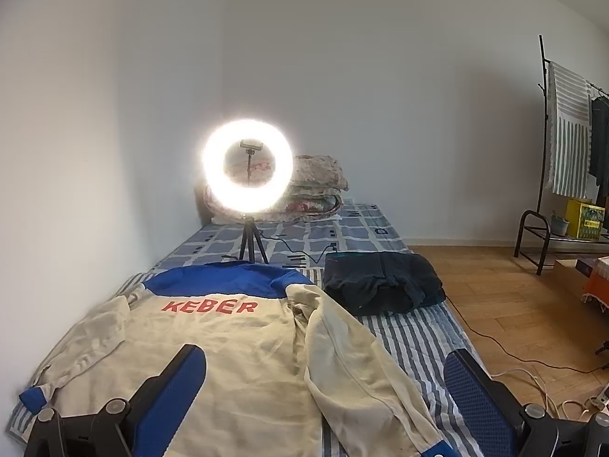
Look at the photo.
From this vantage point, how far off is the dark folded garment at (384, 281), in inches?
Around 28.3 inches.

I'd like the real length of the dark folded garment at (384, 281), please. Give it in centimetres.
Around 31.2 centimetres.

